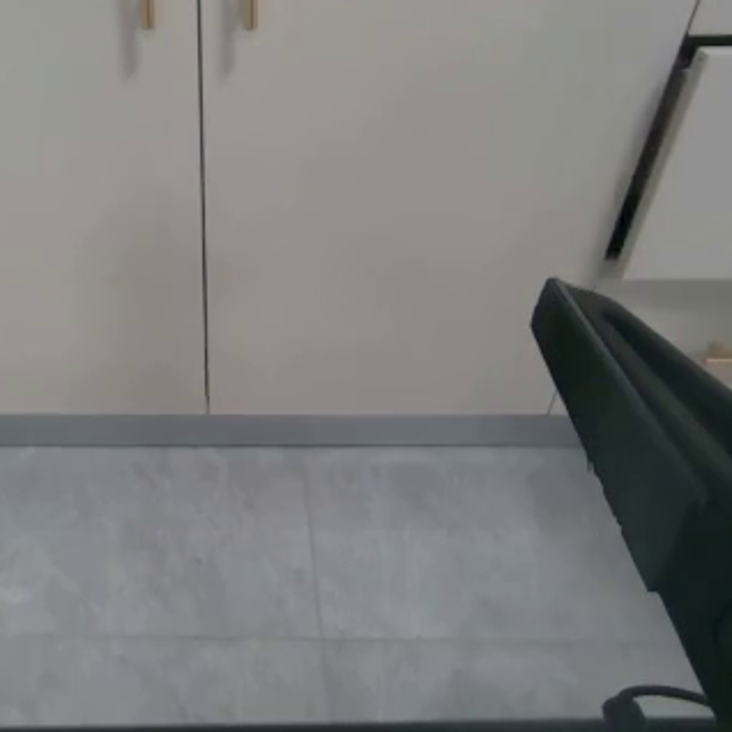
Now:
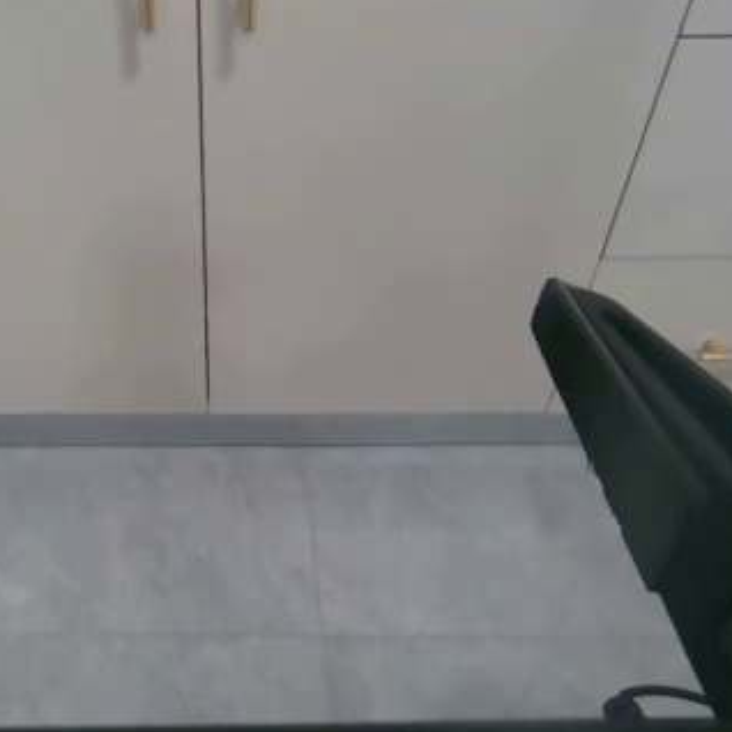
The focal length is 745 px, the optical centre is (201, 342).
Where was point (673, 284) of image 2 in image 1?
[676, 285]
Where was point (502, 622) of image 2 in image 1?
[503, 625]
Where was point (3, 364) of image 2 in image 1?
[2, 366]
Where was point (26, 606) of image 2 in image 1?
[23, 608]
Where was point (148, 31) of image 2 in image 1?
[147, 28]
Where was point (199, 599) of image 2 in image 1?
[197, 601]
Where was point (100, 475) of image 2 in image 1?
[98, 475]
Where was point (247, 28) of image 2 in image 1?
[248, 26]
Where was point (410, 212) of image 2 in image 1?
[412, 213]
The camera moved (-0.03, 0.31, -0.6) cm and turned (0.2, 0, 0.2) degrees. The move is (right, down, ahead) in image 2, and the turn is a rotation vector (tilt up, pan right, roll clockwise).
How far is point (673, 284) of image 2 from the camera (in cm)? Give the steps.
In image 1: (676, 285)
Lens distortion: too large to triangulate
Depth by eye: about 79.9 cm
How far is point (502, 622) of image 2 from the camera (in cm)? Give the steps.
In image 1: (503, 625)
Lens distortion: small
With the camera's turn undone = (503, 625) rotated by (-0.2, 0, -0.2) degrees = (504, 627)
Shift in y = 627 - 622 = 5 px, too small to triangulate
Depth by eye: about 82.0 cm
